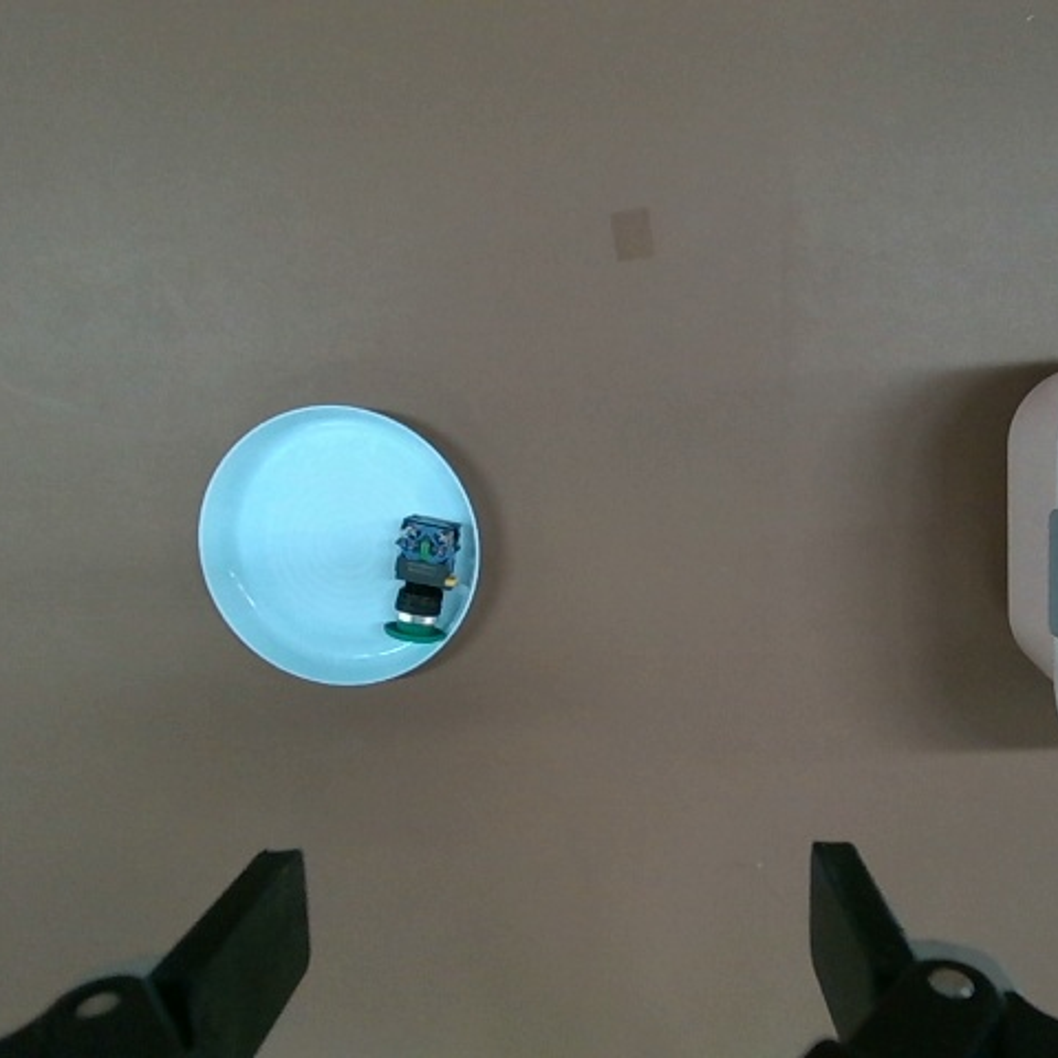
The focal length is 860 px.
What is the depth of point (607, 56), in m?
0.516
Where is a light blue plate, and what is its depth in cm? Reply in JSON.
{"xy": [309, 501], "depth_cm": 56.8}
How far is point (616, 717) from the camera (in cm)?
58.5
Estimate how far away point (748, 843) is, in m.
0.596
